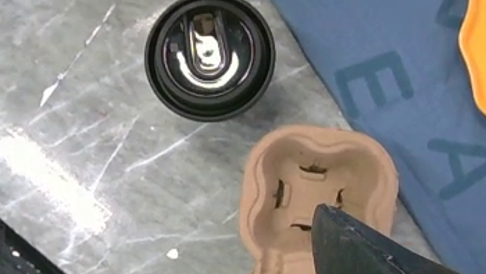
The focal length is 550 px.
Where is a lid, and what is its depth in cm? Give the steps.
Position in the image: (210, 54)
Edge pixels: (146, 57), (274, 57)
Span in the image = 274 − 146 = 128 px
Real span ≈ 8.7 cm
Distance = focal length × real span ÷ span in the image = 550 × 8.7 ÷ 128 = 37.4 cm
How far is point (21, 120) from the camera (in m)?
0.489
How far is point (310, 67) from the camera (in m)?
0.458
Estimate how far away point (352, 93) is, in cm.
44.8
